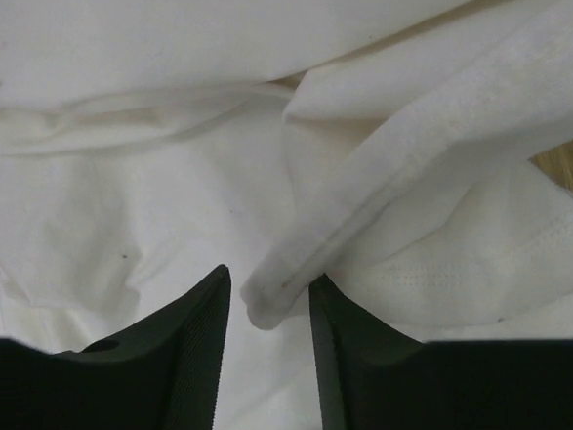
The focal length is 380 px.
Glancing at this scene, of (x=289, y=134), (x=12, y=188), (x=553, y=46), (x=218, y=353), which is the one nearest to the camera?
(x=553, y=46)

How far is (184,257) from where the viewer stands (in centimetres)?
20.2

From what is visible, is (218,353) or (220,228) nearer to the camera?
(218,353)

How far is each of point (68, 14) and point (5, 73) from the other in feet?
0.122

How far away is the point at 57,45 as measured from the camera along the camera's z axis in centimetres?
14.7

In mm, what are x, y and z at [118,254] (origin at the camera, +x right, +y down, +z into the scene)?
(-93, 22, 210)

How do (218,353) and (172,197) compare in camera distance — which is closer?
(218,353)

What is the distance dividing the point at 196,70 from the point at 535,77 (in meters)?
0.112

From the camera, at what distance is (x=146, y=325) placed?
0.289 feet

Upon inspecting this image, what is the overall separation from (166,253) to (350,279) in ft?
0.338

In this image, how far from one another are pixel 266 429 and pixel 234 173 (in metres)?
0.140

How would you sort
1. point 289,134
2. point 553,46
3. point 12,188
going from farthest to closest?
point 12,188 > point 289,134 > point 553,46

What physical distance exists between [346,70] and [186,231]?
0.116 meters

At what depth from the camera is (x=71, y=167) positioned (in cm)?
19.3

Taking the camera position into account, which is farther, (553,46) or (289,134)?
(289,134)

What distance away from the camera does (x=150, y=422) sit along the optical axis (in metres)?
0.063

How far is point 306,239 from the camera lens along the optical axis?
0.121 m

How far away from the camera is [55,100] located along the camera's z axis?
153 mm

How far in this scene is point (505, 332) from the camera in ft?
0.473

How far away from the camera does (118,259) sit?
21.1 cm

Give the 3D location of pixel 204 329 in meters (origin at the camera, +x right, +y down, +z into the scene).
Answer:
(-0.022, 0.031, 0.101)

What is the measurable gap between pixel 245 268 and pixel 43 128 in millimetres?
119

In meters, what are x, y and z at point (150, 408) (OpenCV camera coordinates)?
(-0.023, 0.033, 0.063)
